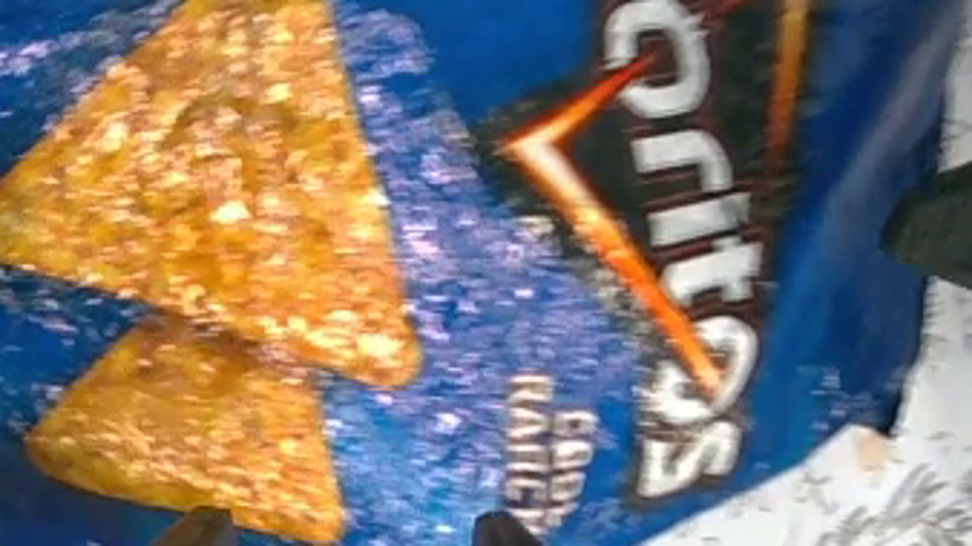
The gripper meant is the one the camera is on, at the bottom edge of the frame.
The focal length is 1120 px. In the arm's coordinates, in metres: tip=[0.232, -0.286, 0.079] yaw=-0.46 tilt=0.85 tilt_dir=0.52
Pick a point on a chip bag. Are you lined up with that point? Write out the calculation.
Chip bag: pixel (27, 127)
Spot straight below the gripper: (222, 467)
Gap right in the image ≈ -0.028 m
Gap up in the image ≈ 0.053 m
Image right, in the arm's axes = (cos(yaw), sin(yaw)) = (cos(-0.46), sin(-0.46)) = (0.896, -0.444)
Image up, in the arm's axes = (-sin(yaw), cos(yaw)) = (0.444, 0.896)
Move = gap right × image right + gap up × image up = -0.028 × (0.896, -0.444) + 0.053 × (0.444, 0.896) = (-0.002, 0.060) m
Goal = tip + move = (0.232, -0.286) + (-0.002, 0.060) = (0.230, -0.226) m
Length of the move = √((-0.002)² + 0.060²) = 0.060 m
Lined up (within 0.02 m)? 0.060 ≥ 0.02, so no
